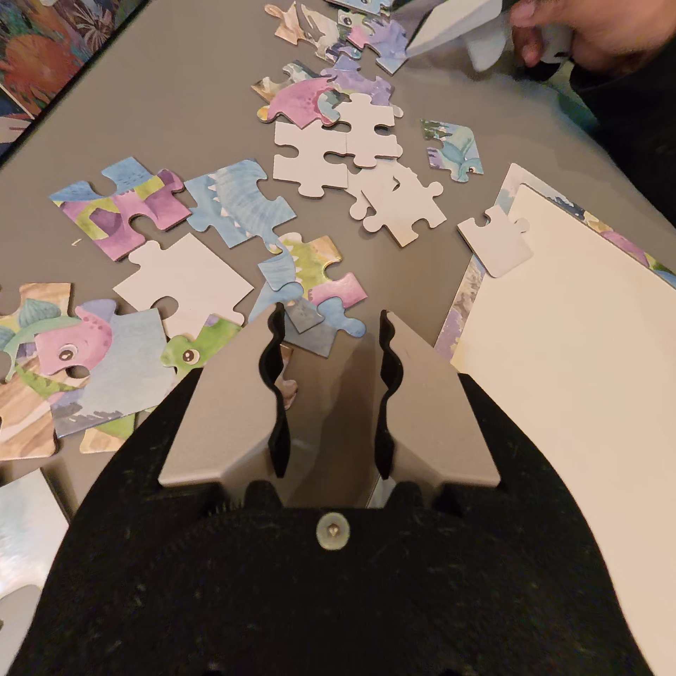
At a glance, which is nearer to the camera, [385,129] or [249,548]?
[249,548]

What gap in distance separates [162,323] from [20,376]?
0.182 ft

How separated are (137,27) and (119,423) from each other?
9.48 inches

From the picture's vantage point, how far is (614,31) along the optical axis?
0.674ft

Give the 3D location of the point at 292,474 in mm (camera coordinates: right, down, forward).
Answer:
(-21, 65, 135)

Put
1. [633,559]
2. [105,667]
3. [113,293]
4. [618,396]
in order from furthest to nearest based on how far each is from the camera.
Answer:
[618,396] → [633,559] → [113,293] → [105,667]

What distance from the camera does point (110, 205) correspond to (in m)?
0.145

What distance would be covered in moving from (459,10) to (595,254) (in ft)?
0.666

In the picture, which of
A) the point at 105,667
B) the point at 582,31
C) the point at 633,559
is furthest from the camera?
the point at 582,31

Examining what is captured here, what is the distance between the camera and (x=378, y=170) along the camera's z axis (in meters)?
0.196

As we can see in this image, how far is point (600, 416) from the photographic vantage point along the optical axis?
0.186 metres

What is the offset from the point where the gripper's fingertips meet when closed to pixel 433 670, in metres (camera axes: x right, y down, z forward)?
(0.012, 0.058, -0.116)

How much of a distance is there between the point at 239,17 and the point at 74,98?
0.131 m

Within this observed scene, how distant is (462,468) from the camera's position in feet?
0.212

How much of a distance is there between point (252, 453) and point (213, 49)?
0.259 m

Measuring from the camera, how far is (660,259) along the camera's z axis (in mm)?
246

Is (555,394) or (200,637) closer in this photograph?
(200,637)

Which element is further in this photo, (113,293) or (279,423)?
(113,293)

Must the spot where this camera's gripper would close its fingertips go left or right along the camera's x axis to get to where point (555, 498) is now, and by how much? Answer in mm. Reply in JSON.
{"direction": "right", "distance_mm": 45}

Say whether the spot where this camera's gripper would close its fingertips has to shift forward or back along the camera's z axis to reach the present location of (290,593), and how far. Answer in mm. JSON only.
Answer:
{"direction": "back", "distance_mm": 110}

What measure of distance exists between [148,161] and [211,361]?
0.138 meters

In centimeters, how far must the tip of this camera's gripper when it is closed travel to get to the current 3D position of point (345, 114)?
15.1

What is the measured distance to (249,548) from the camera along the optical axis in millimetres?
48

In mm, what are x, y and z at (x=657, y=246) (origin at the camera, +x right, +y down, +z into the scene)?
(280, -81, 249)

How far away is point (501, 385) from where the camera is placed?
0.175 meters

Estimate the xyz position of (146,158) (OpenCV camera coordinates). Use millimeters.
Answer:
(-106, -100, 158)

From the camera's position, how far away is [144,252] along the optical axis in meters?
0.144
